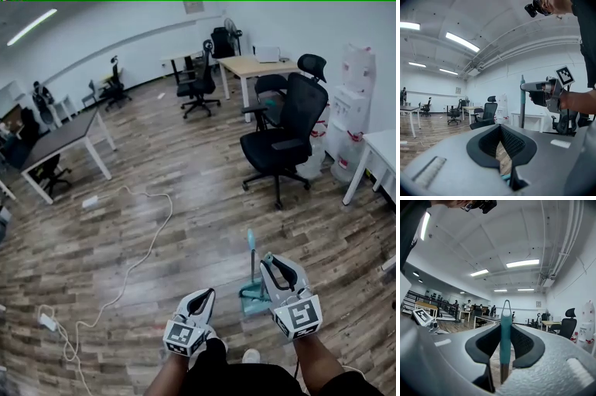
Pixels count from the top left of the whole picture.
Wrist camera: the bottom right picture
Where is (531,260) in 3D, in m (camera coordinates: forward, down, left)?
(1.507, -1.233, -1.089)

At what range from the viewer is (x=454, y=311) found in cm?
421.2

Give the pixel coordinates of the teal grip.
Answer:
(506,332)

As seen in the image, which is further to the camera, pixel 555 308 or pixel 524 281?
pixel 524 281

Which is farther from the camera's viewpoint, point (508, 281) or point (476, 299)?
point (476, 299)

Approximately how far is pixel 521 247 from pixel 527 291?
3.971 metres

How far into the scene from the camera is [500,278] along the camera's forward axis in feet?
13.700

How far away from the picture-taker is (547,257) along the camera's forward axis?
1.681m

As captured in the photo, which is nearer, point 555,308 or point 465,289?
point 555,308

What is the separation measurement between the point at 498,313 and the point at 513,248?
546.3 cm

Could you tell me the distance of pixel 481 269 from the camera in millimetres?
3624

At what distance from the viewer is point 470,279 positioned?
432.6 cm

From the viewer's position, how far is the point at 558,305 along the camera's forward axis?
195.5 cm

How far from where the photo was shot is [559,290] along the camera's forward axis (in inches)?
75.53

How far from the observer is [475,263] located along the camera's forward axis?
3.086 meters

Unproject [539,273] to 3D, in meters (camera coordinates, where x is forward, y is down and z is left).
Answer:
(2.043, -1.089, -1.833)

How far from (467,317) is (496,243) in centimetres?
537.4

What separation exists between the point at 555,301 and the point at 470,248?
528.5cm
